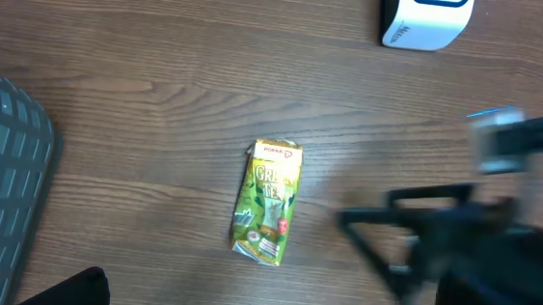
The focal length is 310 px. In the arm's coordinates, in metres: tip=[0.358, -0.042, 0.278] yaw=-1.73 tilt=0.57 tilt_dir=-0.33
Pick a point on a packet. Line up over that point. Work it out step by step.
Packet: pixel (267, 196)
Spot straight below the gripper: (241, 229)
Gap right in the image: about 0.028 m
Gap up in the image: about 0.037 m
Image right, in the arm's axes = (cos(yaw), sin(yaw)) = (cos(-1.73), sin(-1.73)) = (-0.159, -0.987)
Image up, in the arm's axes = (-sin(yaw), cos(yaw)) = (0.987, -0.159)
Move = gap right * image right + gap up * image up = 0.028 * (-0.159, -0.987) + 0.037 * (0.987, -0.159) = (0.032, -0.034) m
Goal = tip + move = (0.358, -0.042) + (0.032, -0.034) = (0.390, -0.076) m
Length of the move = sqrt(0.032^2 + (-0.034)^2) = 0.047 m
Lined up before moving (within 0.02 m)? 0.047 >= 0.02, so no
